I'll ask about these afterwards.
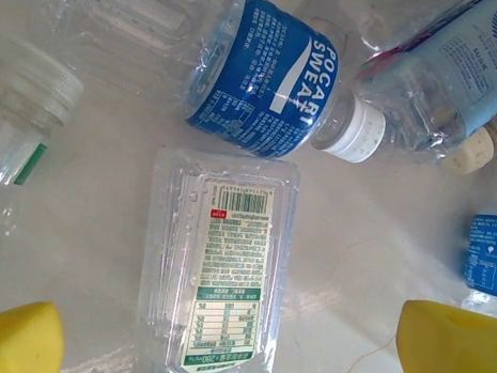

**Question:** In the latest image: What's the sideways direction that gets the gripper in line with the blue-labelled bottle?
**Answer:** right

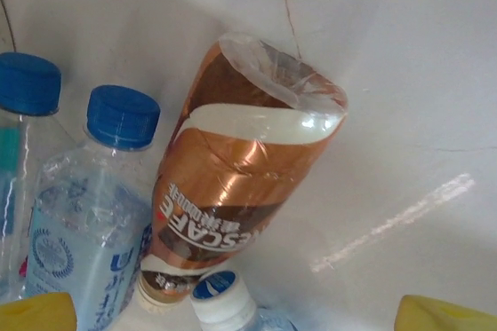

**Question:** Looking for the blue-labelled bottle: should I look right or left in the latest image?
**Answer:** left

